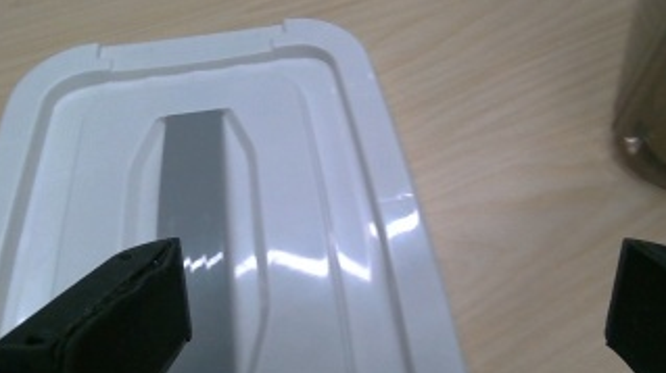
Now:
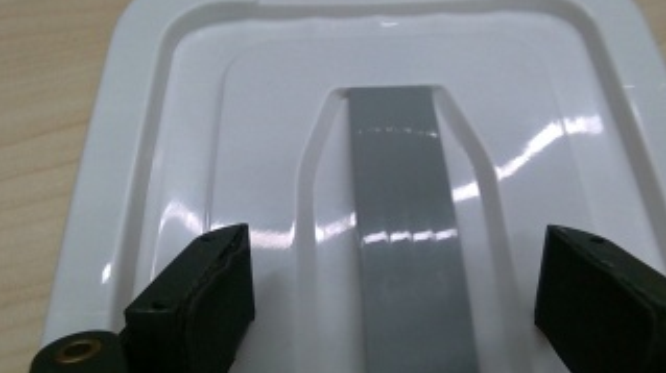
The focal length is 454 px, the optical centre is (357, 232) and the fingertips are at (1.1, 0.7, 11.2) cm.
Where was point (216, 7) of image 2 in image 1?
[82, 76]
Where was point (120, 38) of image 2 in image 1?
[13, 102]
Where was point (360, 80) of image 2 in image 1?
[176, 109]
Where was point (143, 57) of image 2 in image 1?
[29, 112]
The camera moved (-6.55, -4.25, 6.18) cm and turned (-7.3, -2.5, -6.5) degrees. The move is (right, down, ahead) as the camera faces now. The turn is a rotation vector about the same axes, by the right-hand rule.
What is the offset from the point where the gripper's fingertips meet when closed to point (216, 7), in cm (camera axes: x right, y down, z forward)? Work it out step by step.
Match in image 1: (82, 76)
Lens distortion: small
Without the rotation = (82, 76) rotated by (7.3, 2.5, 6.5) degrees = (117, -18)
Disparity in x = 117 − 216 = -99 px
Pixels from centre = 117 − 357 = -240 px
Depth = (focal length × move right − pixels from centre × move ahead) ÷ disparity = (454 × (-6.55) − (-240) × 6.18) ÷ (-99) = (-2973.7 − (-1483.2)) ÷ (-99) = -1490.5 ÷ (-99) = 15.1 cm
Right of the camera = (x − centre x) × depth ÷ focal length = (216 − 357) × 15.1 ÷ 454 = -4.7 cm
Down from the camera = (y − centre y) × depth ÷ focal length = (7 − 232) × 15.1 ÷ 454 = -7.5 cm
Offset = (right, down, depth) − fingertips = (-4.7, -7.5, 15.1) − (1.1, 0.7, 11.2) = (-5.8, -8.2, 3.9) cm
Would closing now pinch that exact spot? no
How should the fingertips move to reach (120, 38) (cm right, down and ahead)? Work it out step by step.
Match in image 1: (13, 102)
Lens distortion: small
Without the rotation = (13, 102) rotated by (7.3, 2.5, 6.5) degrees = (47, 3)
Disparity in x = 47 − 120 = -73 px
Pixels from centre = 47 − 357 = -310 px
Depth = (focal length × move right − pixels from centre × move ahead) ÷ disparity = (454 × (-6.55) − (-310) × 6.18) ÷ (-73) = (-2973.7 − (-1915.8)) ÷ (-73) = -1057.9 ÷ (-73) = 14.5 cm
Right of the camera = (x − centre x) × depth ÷ focal length = (120 − 357) × 14.5 ÷ 454 = -7.6 cm
Down from the camera = (y − centre y) × depth ÷ focal length = (38 − 232) × 14.5 ÷ 454 = -6.2 cm
Offset = (right, down, depth) − fingertips = (-7.6, -6.2, 14.5) − (1.1, 0.7, 11.2) = (-8.7, -6.9, 3.3) cm
Would closing now pinch that exact spot? no
